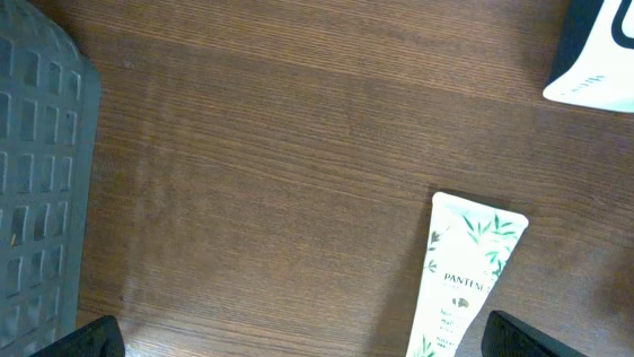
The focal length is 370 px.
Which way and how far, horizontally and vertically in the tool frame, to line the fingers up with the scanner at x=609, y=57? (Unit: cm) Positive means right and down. +20.7, -5.4
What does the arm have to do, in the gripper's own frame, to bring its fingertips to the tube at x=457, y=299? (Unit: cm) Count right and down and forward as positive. +12.1, +12.3, +15.6
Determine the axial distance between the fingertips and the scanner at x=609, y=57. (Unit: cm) 19.6
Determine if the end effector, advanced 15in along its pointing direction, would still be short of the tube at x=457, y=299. No.
